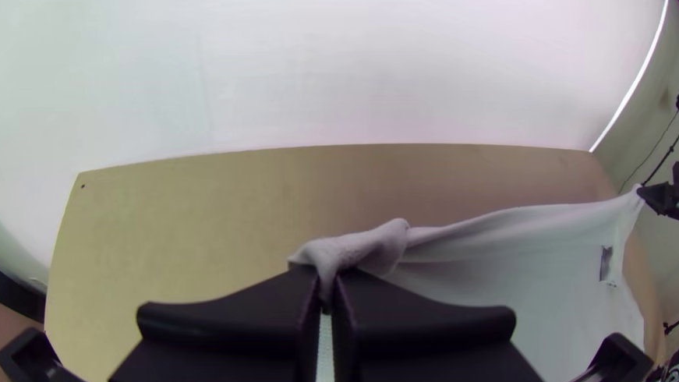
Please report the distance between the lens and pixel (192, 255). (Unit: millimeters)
roughly 222mm
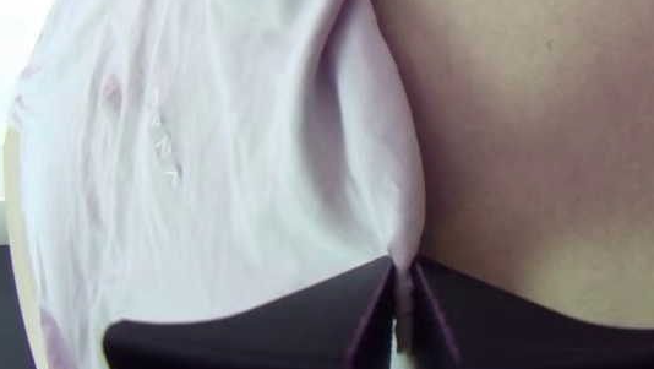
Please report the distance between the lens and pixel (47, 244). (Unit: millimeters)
roughly 419mm
